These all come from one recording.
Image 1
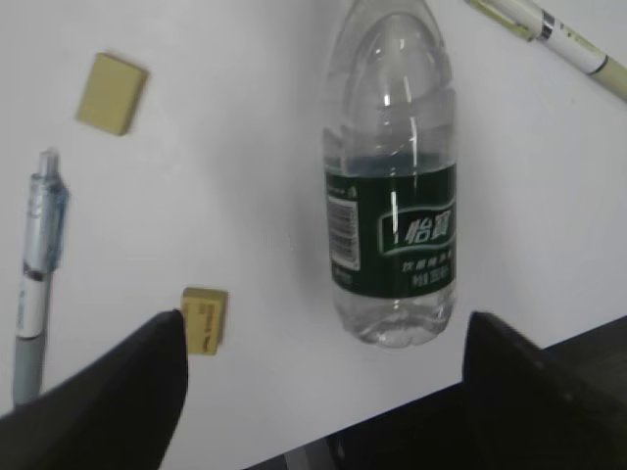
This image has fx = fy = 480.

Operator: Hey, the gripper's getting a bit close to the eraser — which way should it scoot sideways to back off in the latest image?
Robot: right
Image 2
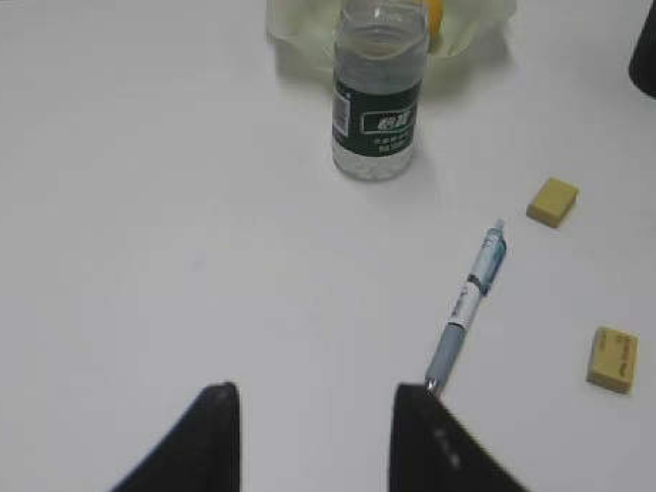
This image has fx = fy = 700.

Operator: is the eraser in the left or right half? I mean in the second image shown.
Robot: right
